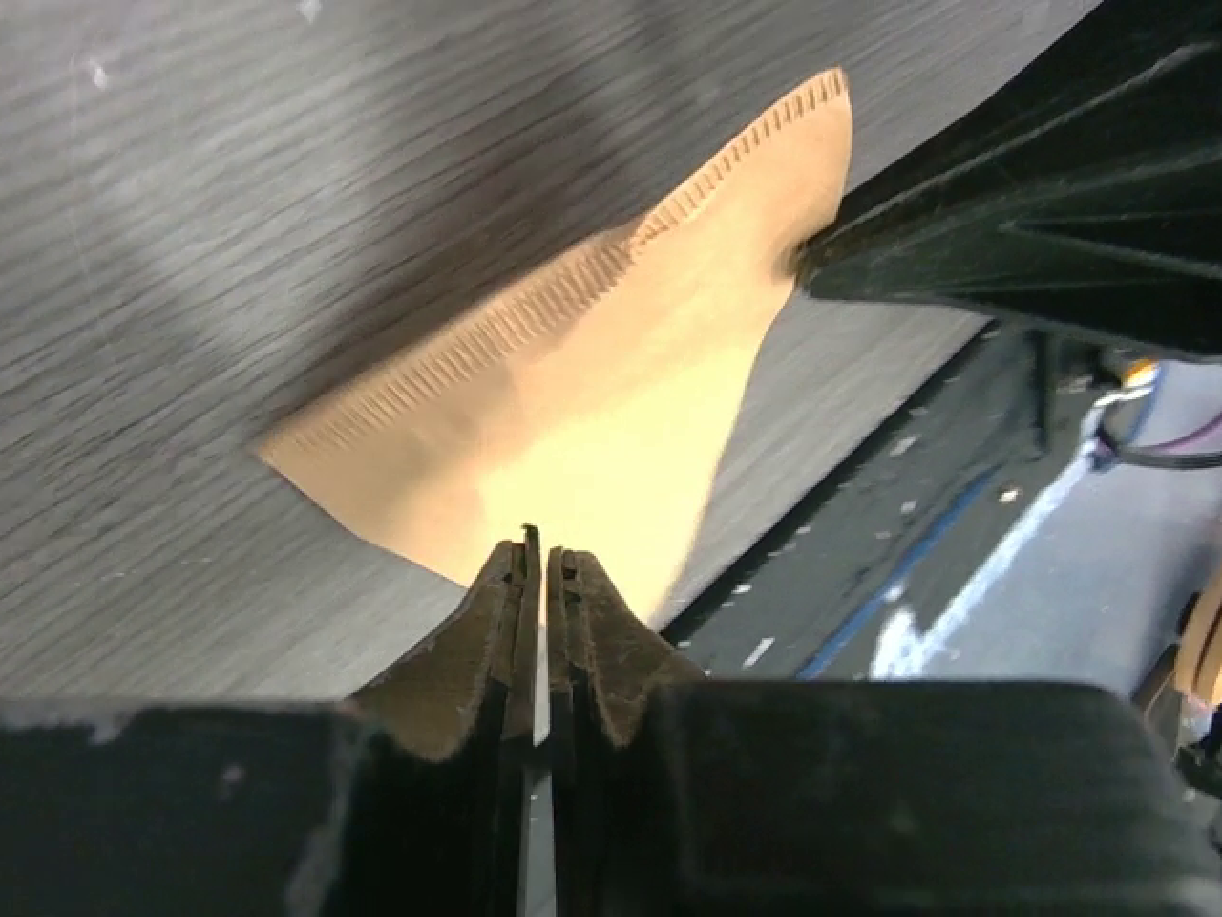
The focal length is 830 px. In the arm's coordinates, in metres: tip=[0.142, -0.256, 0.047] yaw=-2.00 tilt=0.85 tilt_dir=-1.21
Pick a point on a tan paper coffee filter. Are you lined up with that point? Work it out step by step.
Tan paper coffee filter: at (548, 419)
Spot straight below the gripper: (454, 514)
Gap right in the image ≈ 0.017 m
Gap up in the image ≈ 0.020 m
Image right, in the arm's axes = (cos(yaw), sin(yaw)) = (cos(-2.00), sin(-2.00)) = (-0.416, -0.909)
Image up, in the arm's axes = (-sin(yaw), cos(yaw)) = (0.909, -0.416)
Move = gap right × image right + gap up × image up = 0.017 × (-0.416, -0.909) + 0.020 × (0.909, -0.416) = (0.011, -0.024) m
New position = tip + move = (0.142, -0.256) + (0.011, -0.024) = (0.153, -0.280) m
Distance to move = √(0.011² + (-0.024)²) = 0.026 m
Lined up (within 0.02 m)? 0.026 ≥ 0.02, so no
